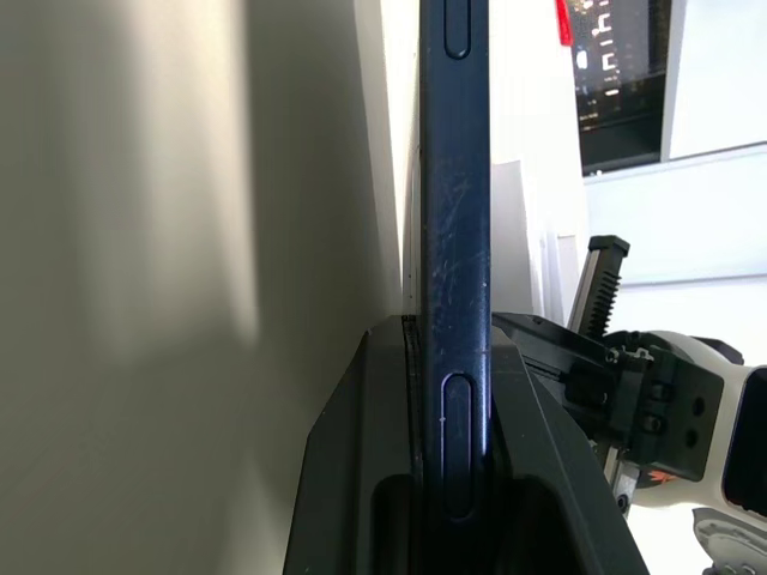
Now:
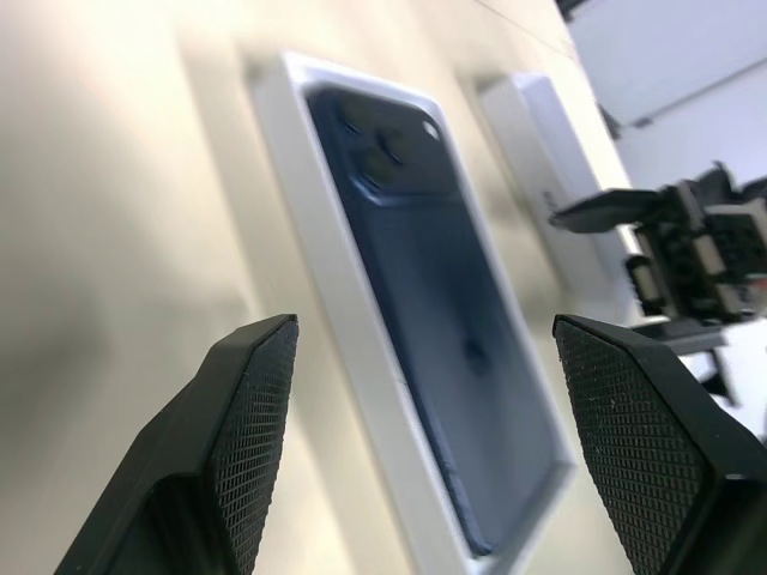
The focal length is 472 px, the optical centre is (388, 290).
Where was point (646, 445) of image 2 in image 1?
on the gripper
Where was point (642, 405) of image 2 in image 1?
on the gripper
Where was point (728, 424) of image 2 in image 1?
on the gripper
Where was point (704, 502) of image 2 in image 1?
on the gripper
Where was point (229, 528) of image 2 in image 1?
on the gripper
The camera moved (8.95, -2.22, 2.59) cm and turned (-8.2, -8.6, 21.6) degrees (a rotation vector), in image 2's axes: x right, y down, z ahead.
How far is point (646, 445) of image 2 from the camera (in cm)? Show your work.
Match in image 1: it moves with the camera, so can't triangulate
Estimated depth ≈ 6.8 cm
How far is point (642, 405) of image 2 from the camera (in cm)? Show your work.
Match in image 1: it moves with the camera, so can't triangulate
Estimated depth ≈ 6.9 cm
